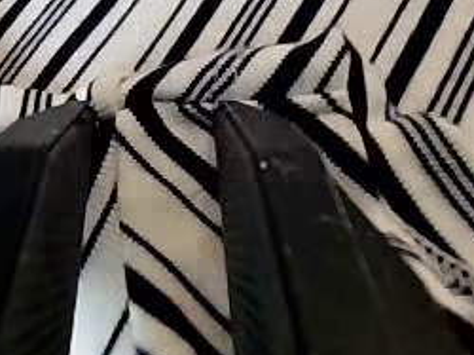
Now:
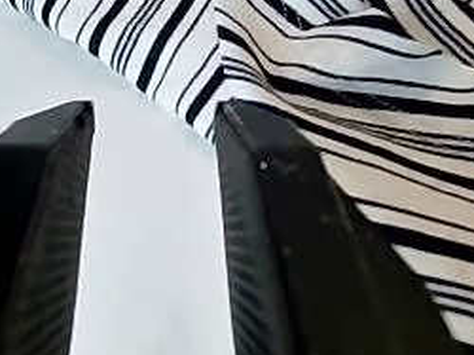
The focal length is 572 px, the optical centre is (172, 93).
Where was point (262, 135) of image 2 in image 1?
on the gripper
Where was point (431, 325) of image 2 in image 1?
on the gripper
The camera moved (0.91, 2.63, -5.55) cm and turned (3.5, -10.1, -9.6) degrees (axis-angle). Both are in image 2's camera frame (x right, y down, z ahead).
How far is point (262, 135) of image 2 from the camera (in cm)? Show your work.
Same point in image 1: it moves with the camera, so can't triangulate
Estimated depth ≈ 7.8 cm
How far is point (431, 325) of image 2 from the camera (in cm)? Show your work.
Same point in image 1: it moves with the camera, so can't triangulate
Estimated depth ≈ 5.7 cm
